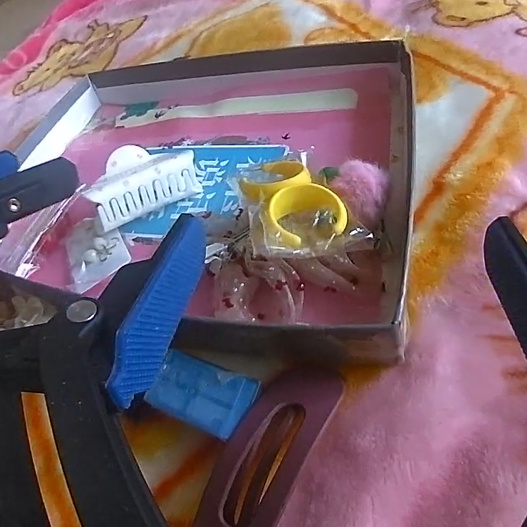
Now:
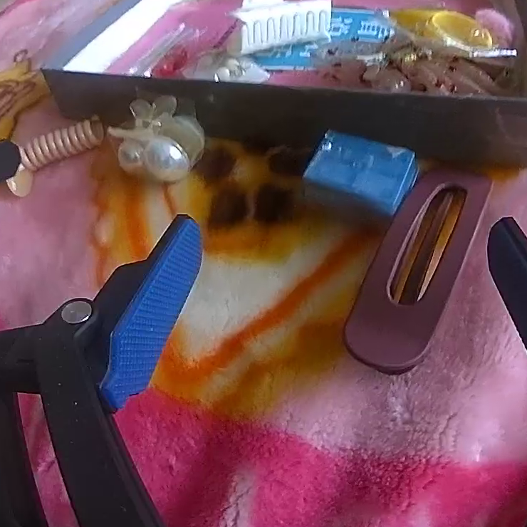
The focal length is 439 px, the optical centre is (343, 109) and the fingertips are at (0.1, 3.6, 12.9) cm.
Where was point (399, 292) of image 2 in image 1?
[235, 512]
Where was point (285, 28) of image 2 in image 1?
[146, 196]
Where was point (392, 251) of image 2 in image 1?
[226, 472]
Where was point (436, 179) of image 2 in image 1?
[277, 396]
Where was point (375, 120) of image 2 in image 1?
[209, 340]
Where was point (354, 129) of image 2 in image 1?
[192, 346]
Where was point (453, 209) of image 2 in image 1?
[293, 427]
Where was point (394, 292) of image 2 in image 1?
[228, 513]
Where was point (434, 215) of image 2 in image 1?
[273, 433]
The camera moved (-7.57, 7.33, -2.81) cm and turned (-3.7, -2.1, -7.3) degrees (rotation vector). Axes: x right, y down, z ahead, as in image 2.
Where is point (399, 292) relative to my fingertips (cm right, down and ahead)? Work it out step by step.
Same point in image 1: (235, 512)
Lens distortion: too large to triangulate
Depth by eye ≈ 14.5 cm
Right of the camera ≈ 2.0 cm
Down from the camera ≈ 6.5 cm
From the fingertips = (right, down, depth) − fingertips = (2.0, 6.5, 14.5) − (0.1, 3.6, 12.9) = (1.9, 2.9, 1.6) cm
Between the fingers? no
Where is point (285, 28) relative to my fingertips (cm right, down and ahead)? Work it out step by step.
Same point in image 1: (146, 196)
Lens distortion: too large to triangulate
Depth by eye ≈ 27.3 cm
Right of the camera = (x − centre x) × depth ÷ focal length = (285 − 343) × 27.3 ÷ 439 = -3.6 cm
Down from the camera = (y − centre y) × depth ÷ focal length = (28 − 109) × 27.3 ÷ 439 = -5.0 cm
From the fingertips = (right, down, depth) − fingertips = (-3.6, -5.0, 27.3) − (0.1, 3.6, 12.9) = (-3.7, -8.6, 14.4) cm
Between the fingers? no
